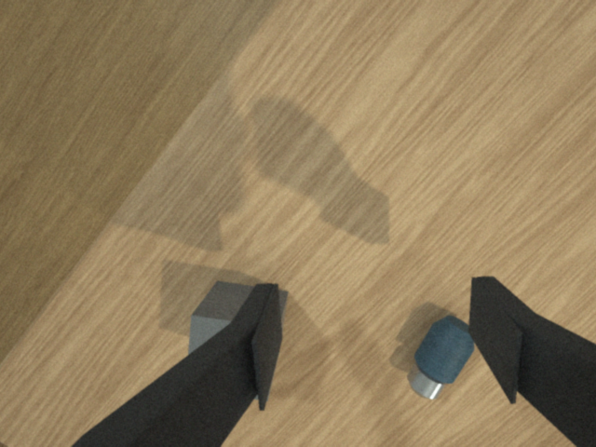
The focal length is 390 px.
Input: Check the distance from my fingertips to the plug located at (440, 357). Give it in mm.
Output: 61mm
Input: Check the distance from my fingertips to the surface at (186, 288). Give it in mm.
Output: 101mm
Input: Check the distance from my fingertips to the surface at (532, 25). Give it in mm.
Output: 133mm
